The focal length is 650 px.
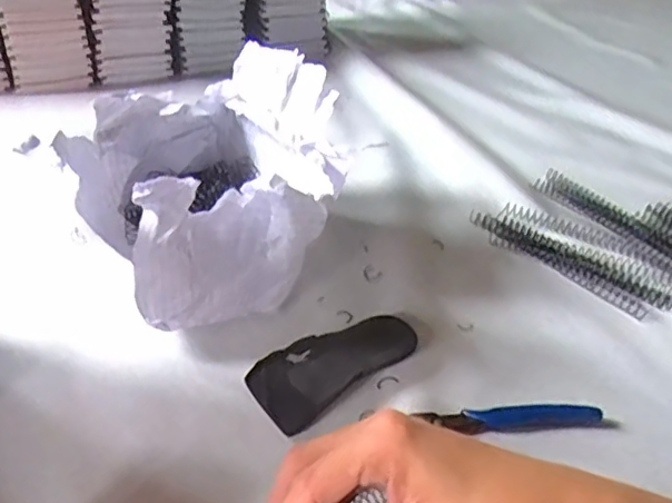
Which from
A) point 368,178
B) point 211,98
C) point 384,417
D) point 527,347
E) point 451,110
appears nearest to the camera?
point 384,417

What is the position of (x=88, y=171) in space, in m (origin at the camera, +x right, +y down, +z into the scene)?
(-0.193, -0.062, 0.506)

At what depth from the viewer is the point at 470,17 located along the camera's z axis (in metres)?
1.02

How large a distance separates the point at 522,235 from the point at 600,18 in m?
0.66

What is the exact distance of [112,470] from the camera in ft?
1.27

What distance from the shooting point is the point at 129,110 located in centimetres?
53.6

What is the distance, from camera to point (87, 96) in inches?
30.21

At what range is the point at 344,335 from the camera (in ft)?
1.51

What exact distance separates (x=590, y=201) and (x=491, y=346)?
0.742ft

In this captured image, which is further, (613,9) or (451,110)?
(613,9)

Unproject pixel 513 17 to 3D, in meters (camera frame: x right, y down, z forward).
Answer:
(0.288, -0.380, 1.052)

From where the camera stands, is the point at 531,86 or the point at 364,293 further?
the point at 531,86

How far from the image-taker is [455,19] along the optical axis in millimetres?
1007

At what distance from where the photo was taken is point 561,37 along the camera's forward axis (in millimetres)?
1008

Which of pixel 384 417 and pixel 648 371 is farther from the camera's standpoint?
pixel 648 371

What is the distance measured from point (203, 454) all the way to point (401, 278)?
21.8 centimetres

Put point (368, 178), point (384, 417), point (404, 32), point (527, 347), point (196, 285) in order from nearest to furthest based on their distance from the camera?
point (384, 417)
point (196, 285)
point (527, 347)
point (368, 178)
point (404, 32)

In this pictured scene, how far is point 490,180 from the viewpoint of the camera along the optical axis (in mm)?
649

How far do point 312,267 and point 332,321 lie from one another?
0.06 meters

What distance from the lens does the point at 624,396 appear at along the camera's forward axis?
1.479 feet

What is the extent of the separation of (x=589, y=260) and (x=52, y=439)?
1.415 feet

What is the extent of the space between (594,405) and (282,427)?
0.21 m

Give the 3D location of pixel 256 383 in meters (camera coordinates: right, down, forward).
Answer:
(-0.053, 0.088, 0.434)
